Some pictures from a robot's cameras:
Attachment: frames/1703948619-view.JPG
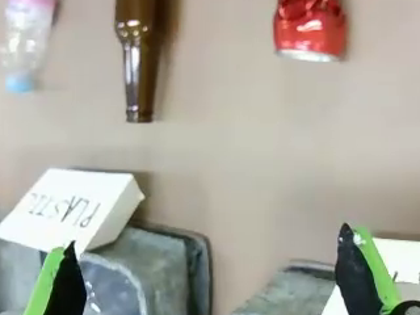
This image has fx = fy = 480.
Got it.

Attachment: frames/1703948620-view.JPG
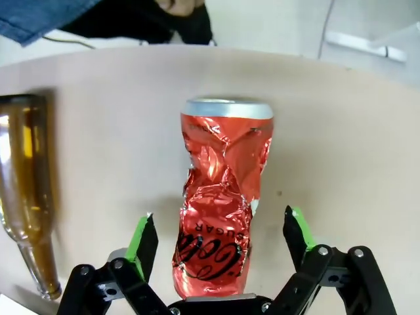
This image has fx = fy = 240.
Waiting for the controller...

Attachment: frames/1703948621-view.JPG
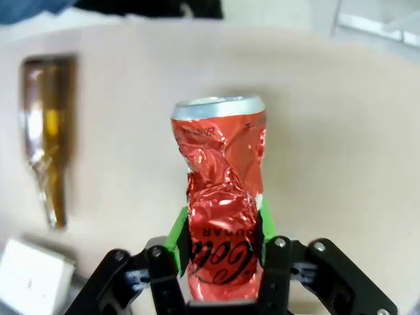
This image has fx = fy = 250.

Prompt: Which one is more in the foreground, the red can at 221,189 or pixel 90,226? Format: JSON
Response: {"result": "red can at 221,189"}

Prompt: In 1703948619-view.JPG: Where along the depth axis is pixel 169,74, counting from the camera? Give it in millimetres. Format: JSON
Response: {"result_mm": 450}

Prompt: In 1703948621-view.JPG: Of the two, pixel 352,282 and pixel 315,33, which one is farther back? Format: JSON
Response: {"result": "pixel 315,33"}

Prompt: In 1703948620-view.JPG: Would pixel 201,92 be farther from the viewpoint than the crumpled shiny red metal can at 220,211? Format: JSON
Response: {"result": true}

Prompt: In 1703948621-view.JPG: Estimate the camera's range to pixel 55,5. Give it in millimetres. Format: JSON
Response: {"result_mm": 224}

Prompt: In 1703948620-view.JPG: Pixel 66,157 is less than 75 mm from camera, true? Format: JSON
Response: {"result": false}

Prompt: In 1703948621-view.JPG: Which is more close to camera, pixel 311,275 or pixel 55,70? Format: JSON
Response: {"result": "pixel 311,275"}

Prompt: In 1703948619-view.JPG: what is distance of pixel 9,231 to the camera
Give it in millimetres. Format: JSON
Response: {"result_mm": 446}

